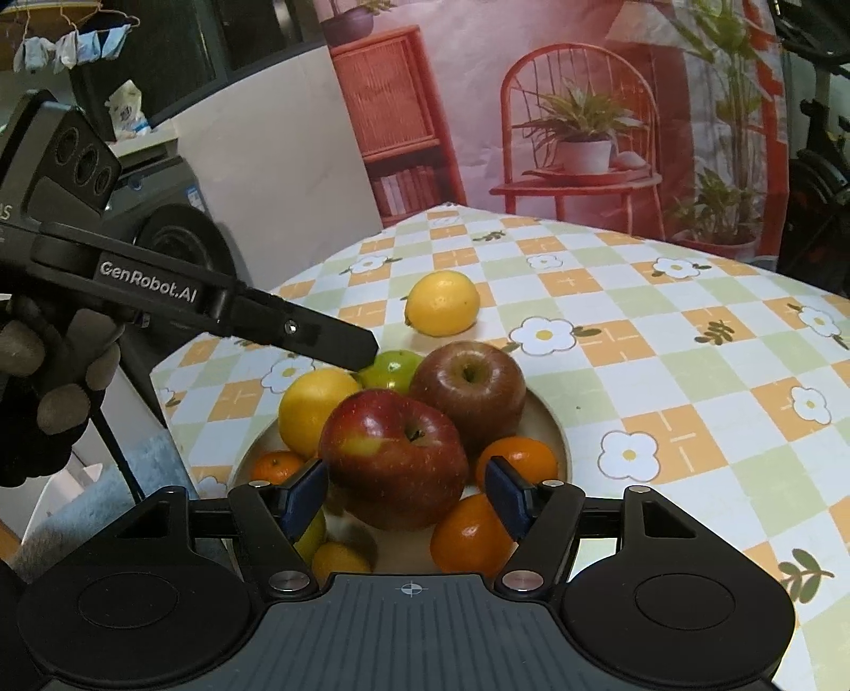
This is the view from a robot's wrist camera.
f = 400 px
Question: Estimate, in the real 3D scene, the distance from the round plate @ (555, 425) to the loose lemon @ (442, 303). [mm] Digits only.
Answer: 147

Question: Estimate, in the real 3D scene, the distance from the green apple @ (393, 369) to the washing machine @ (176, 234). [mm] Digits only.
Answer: 1123

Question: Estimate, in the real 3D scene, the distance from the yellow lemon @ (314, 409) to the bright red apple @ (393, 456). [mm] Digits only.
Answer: 107

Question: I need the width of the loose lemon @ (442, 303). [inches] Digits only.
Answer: 2.4

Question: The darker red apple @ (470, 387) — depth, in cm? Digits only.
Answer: 19.6

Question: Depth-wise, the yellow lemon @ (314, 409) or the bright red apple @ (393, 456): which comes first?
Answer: bright red apple

